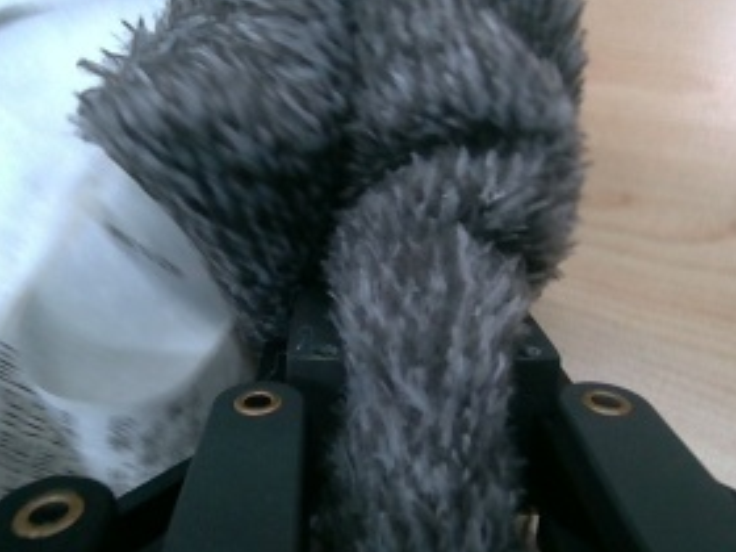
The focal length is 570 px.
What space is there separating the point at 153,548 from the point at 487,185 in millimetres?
64

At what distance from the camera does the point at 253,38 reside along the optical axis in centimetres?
8.7

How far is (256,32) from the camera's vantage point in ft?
0.29

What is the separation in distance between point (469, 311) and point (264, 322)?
1.68 inches

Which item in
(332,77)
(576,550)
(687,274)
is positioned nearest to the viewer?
(576,550)

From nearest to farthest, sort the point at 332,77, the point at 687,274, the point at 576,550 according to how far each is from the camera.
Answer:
1. the point at 576,550
2. the point at 332,77
3. the point at 687,274

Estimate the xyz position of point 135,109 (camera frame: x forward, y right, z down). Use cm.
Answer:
(8.5, -3.5, -2.5)

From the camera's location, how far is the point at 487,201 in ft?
0.27

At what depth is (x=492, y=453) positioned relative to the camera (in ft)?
0.23

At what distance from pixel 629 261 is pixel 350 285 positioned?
0.451ft

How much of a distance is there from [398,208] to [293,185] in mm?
18

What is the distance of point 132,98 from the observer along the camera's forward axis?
85 mm

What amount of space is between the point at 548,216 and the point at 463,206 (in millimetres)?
15

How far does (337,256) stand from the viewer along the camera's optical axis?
0.09 m

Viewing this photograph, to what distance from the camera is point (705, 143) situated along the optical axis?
20.2 cm

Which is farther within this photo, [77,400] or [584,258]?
[584,258]

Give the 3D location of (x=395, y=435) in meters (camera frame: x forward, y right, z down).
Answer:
(0.069, 0.003, 0.019)

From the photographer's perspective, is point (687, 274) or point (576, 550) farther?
point (687, 274)

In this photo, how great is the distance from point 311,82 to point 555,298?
126 millimetres

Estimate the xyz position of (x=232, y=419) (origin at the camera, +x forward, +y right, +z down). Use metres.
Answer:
(0.070, -0.017, 0.018)

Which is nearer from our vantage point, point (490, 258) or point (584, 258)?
point (490, 258)

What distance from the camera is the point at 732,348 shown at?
6.61 inches

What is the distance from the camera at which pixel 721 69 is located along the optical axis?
0.22 meters
